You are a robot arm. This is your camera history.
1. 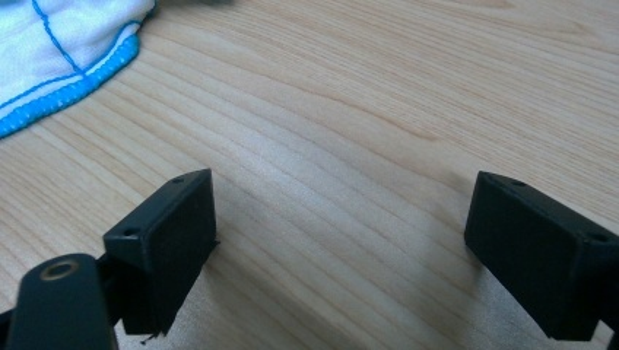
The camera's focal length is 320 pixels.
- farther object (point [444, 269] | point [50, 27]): Point [50, 27].
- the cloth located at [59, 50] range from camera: 13.0cm.
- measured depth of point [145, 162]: 11.4cm.
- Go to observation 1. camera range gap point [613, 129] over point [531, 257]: 5.3cm.
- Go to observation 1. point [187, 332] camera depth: 8.8cm.
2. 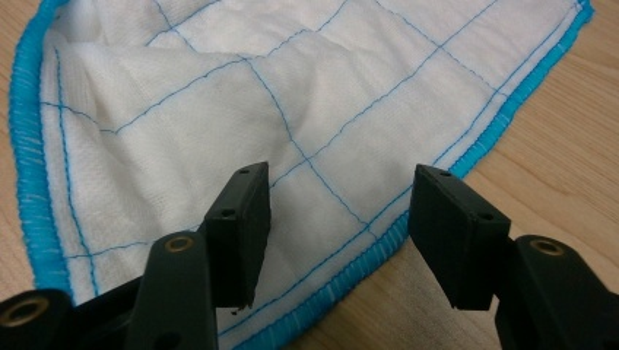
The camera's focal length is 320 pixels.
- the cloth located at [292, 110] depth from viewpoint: 13.0cm.
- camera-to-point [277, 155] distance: 12.2cm.
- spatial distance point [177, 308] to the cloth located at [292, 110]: 9.5cm.
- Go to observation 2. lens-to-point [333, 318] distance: 10.0cm.
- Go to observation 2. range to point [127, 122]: 11.0cm.
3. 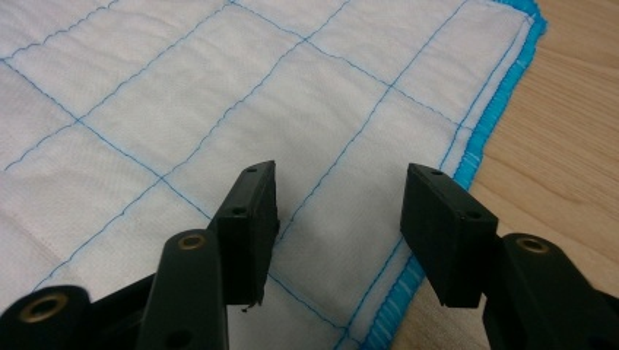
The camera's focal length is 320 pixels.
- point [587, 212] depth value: 11.6cm.
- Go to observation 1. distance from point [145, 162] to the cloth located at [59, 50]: 6.7cm.
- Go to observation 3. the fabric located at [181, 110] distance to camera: 12.8cm.
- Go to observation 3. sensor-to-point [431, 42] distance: 15.6cm.
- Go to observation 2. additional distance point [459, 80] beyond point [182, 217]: 5.3cm.
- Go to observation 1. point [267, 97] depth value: 12.7cm.
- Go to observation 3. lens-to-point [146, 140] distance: 12.1cm.
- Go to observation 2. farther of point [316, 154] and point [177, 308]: Point [316, 154].
